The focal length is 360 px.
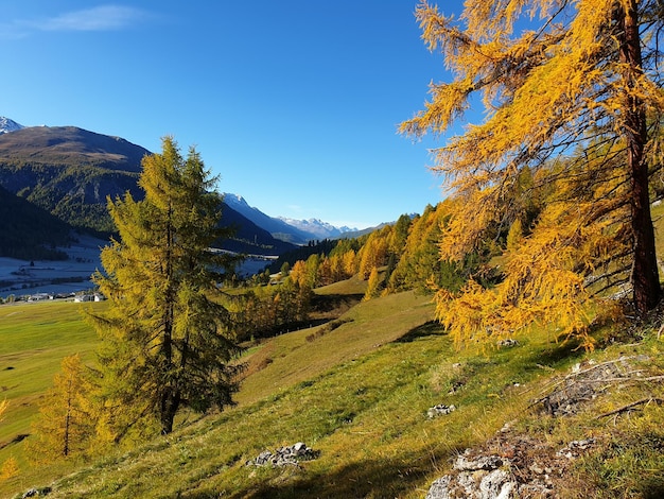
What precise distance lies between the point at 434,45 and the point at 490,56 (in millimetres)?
1750

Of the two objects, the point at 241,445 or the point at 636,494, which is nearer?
the point at 636,494

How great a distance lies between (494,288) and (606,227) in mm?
3213

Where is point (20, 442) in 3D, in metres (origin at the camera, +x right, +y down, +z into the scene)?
(-37.38, 23.12, 43.47)

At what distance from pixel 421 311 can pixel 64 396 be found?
40.6 metres

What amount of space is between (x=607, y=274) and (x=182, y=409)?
815 inches

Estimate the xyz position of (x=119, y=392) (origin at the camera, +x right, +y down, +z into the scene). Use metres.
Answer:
(-10.44, 7.00, 17.77)

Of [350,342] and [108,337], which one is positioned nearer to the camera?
[108,337]

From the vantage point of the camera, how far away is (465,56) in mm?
10102

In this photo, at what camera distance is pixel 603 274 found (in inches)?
382

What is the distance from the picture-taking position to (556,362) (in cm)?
1164

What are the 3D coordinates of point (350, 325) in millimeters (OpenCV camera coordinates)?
(2910, 11889, 56750)

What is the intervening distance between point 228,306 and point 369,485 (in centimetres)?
1466

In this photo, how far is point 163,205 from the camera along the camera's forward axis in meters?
18.8

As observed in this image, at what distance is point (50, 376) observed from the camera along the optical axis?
73875 mm

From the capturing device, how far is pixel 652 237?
9.08 meters

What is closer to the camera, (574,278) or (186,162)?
(574,278)

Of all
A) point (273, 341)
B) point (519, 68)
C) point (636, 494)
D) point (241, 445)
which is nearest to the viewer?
point (636, 494)

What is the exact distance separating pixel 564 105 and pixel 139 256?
18282 mm

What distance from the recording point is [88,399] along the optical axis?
20281mm

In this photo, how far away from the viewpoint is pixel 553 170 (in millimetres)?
9750

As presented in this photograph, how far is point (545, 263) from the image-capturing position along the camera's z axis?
28.4ft

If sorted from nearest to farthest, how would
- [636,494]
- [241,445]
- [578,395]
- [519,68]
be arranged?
[636,494] < [578,395] < [519,68] < [241,445]
